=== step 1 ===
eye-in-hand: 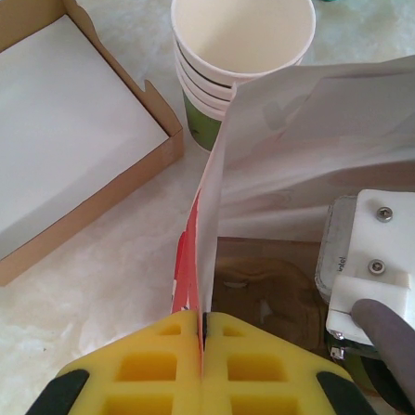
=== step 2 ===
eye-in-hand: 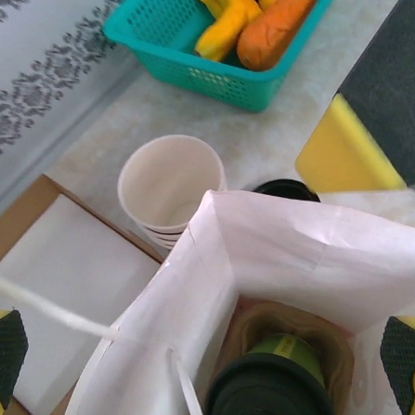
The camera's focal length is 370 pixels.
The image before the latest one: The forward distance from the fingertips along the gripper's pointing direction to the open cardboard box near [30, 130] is 27.4 cm.
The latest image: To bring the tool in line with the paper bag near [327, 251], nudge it right.
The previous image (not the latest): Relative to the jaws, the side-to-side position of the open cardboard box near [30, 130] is 16.7 cm to the left.
